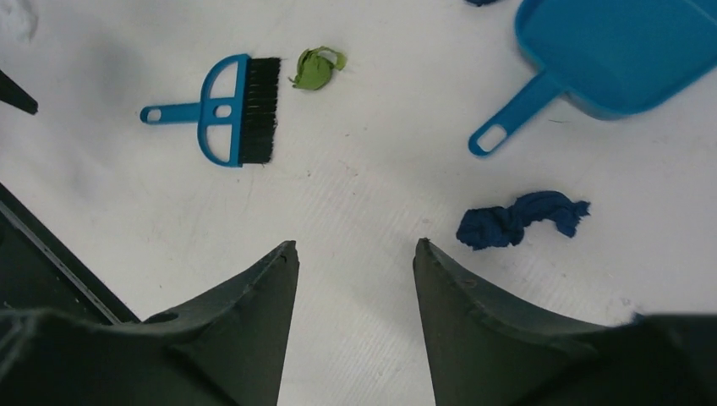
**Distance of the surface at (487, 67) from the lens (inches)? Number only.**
11.0

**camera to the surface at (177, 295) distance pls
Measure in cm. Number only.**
34.6

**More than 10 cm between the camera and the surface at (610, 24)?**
Yes

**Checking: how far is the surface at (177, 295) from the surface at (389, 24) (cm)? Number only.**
31.5

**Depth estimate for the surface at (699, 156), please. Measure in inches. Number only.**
9.2

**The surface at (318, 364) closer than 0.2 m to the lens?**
No

